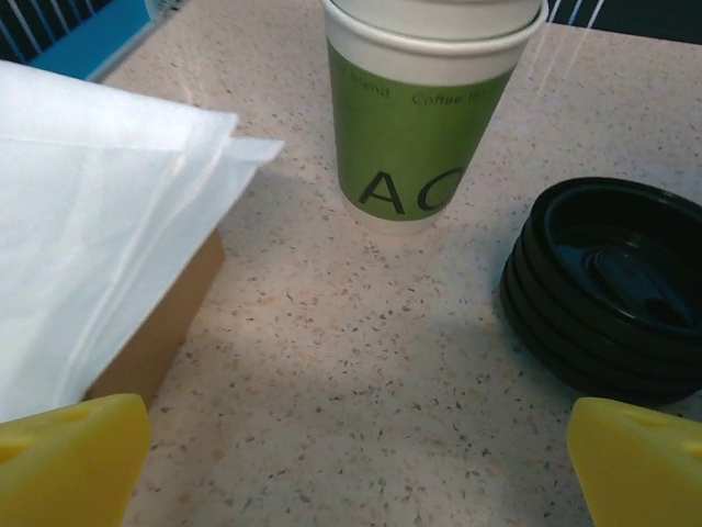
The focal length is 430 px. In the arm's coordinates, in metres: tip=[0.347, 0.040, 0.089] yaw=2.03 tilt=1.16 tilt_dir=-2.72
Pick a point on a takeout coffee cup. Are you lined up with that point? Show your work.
Takeout coffee cup: pixel (412, 99)
Going straight down, the gripper lands at: (339, 494)
Offset right in the image ≈ 0.020 m
Offset up in the image ≈ 0.113 m
Image right, in the arm's axes = (cos(yaw), sin(yaw)) = (cos(2.03), sin(2.03)) = (-0.443, 0.896)
Image up, in the arm's axes = (-sin(yaw), cos(yaw)) = (-0.896, -0.443)
Move = offset right × image right + offset up × image up = 0.020 × (-0.443, 0.896) + 0.113 × (-0.896, -0.443) = (-0.110, -0.032) m
Goal = tip + move = (0.347, 0.040) + (-0.110, -0.032) = (0.237, 0.008) m
Distance to move = √((-0.110)² + (-0.032)²) = 0.115 m
Lined up (within 0.02 m)? 0.115 ≥ 0.02, so no
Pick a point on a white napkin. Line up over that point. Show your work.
White napkin: pixel (117, 180)
Going straight down, the gripper lands at: (339, 494)
Offset right in the image ≈ -0.090 m
Offset up in the image ≈ 0.094 m
Image right, in the arm's axes = (cos(yaw), sin(yaw)) = (cos(2.03), sin(2.03)) = (-0.443, 0.896)
Image up, in the arm's axes = (-sin(yaw), cos(yaw)) = (-0.896, -0.443)
Move = offset right × image right + offset up × image up = -0.090 × (-0.443, 0.896) + 0.094 × (-0.896, -0.443) = (-0.044, -0.122) m
Goal = tip + move = (0.347, 0.040) + (-0.044, -0.122) = (0.303, -0.082) m
Distance to move = √((-0.044)² + (-0.122)²) = 0.130 m
Lined up to begin with (within 0.02 m)? 0.130 ≥ 0.02, so no
